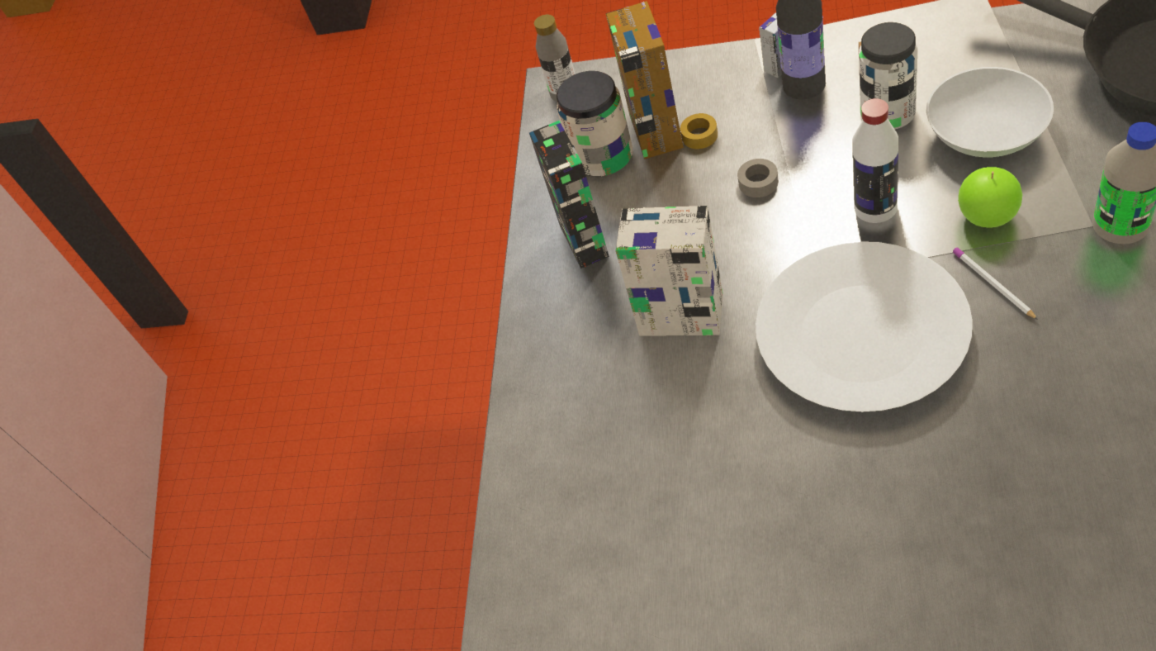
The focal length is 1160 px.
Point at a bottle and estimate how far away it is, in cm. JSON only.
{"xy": [1128, 187], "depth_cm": 129.3}
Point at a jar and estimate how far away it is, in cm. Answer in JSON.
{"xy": [889, 70], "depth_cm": 145.9}
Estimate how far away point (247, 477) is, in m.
2.328
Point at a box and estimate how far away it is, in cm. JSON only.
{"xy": [645, 79], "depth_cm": 150.3}
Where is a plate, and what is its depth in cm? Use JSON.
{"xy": [864, 326], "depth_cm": 136.6}
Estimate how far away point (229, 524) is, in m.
2.270
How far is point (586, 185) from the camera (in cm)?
141.0
